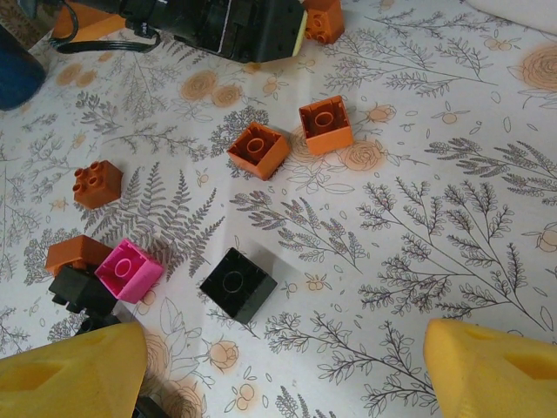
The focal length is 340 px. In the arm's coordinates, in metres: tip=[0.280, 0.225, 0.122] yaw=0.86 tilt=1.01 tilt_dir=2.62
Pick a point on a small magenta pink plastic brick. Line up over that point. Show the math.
Small magenta pink plastic brick: at (128, 272)
Going straight down, the gripper lands at: (342, 373)
Offset right in the image ≈ -0.134 m
Offset up in the image ≈ 0.065 m
Image right, in the arm's axes = (cos(yaw), sin(yaw)) = (cos(0.86), sin(0.86)) = (0.652, 0.758)
Image up, in the arm's axes = (-sin(yaw), cos(yaw)) = (-0.758, 0.652)
Move = offset right × image right + offset up × image up = -0.134 × (0.652, 0.758) + 0.065 × (-0.758, 0.652) = (-0.137, -0.059) m
New position = tip + move = (0.280, 0.225) + (-0.137, -0.059) = (0.143, 0.166) m
Distance to move = √((-0.137)² + (-0.059)²) = 0.149 m
Already lined up (within 0.02 m)? 0.149 ≥ 0.02, so no
